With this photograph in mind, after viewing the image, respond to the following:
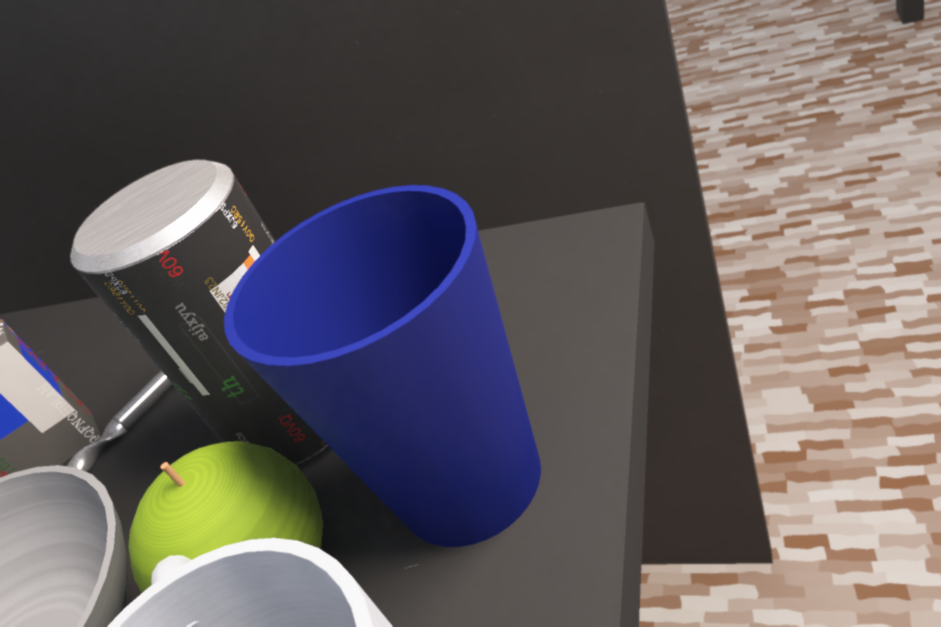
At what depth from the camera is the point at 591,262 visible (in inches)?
14.79

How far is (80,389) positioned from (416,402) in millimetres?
308

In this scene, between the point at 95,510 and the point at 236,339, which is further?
the point at 95,510

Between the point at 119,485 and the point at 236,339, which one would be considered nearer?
the point at 236,339

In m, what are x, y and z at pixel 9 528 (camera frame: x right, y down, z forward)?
(-0.194, 0.091, 0.332)

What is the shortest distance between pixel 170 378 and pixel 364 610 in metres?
0.185

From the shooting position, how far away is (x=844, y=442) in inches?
40.78

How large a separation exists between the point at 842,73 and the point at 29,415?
1.741 meters

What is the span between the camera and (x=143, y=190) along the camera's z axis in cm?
30.2

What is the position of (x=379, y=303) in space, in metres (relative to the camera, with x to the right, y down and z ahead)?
(-0.033, -0.004, 0.286)

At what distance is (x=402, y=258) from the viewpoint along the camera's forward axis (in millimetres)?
277

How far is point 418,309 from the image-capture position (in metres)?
0.208

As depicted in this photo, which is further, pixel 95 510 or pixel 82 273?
pixel 95 510

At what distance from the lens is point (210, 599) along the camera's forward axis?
190 millimetres

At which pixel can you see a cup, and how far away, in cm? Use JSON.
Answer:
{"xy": [407, 379], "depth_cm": 21.6}

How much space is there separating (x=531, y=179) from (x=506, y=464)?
0.411 metres

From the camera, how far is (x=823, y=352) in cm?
115.6

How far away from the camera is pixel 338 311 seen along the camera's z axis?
0.921 feet
